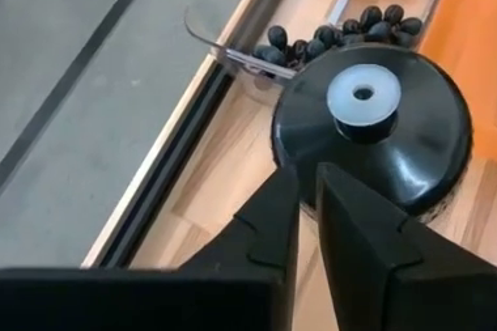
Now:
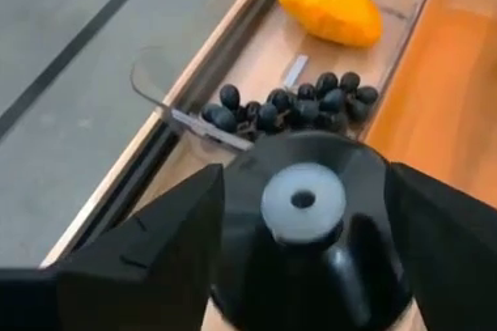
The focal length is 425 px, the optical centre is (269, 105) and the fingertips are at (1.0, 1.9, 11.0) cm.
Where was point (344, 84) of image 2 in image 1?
[388, 16]
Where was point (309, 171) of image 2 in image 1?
[368, 70]
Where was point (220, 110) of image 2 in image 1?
[269, 49]
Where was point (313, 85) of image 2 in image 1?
[357, 20]
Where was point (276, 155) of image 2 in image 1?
[335, 65]
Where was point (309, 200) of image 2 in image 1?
[368, 94]
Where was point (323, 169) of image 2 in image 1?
[380, 68]
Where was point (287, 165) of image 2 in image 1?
[348, 66]
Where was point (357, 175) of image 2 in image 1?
[411, 80]
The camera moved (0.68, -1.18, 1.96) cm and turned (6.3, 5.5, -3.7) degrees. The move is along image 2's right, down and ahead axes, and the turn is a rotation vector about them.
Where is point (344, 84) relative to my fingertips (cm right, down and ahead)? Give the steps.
Match in image 1: (388, 16)
Lens distortion: small
Corrected for the turn = (388, 16) rotated by (-6.3, -5.5, 3.7) degrees = (347, 72)
Parallax in y = 72 − 84 = -12 px
Pixels from centre = 72 − 105 = -33 px
Depth = (focal length × move down − pixels from centre × move ahead) / parallax = (425 × (-1.18) − (-33) × 1.96) / (-12) = (-501.5 − (-64.68)) / (-12) = -436.82 / (-12) = 36.4 cm
Right of the camera = (x − centre x) × depth / focal length = (344 − 269) × 36.4 / 425 = 6.4 cm
Down from the camera = (y − centre y) × depth / focal length = (84 − 105) × 36.4 / 425 = -1.8 cm
Offset = (right, down, depth) − fingertips = (6.4, -1.8, 36.4) − (1.0, 1.9, 11.0) = (5.4, -3.7, 25.4) cm
Between the fingers? no
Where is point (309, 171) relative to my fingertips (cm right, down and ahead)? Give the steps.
Match in image 1: (368, 70)
Lens distortion: small
Corrected for the turn = (368, 70) rotated by (-6.3, -5.5, 3.7) degrees = (326, 122)
Parallax in y = 122 − 171 = -49 px
Pixels from centre = 122 − 105 = 17 px
Depth = (focal length × move down − pixels from centre × move ahead) / parallax = (425 × (-1.18) − 17 × 1.96) / (-49) = (-501.5 − 33.32) / (-49) = -534.82 / (-49) = 10.9 cm
Right of the camera = (x − centre x) × depth / focal length = (309 − 269) × 10.9 / 425 = 1.0 cm
Down from the camera = (y − centre y) × depth / focal length = (171 − 105) × 10.9 / 425 = 1.7 cm
Offset = (right, down, depth) − fingertips = (1.0, 1.7, 10.9) − (1.0, 1.9, 11.0) = (0.0, -0.2, -0.1) cm
Between the fingers? yes
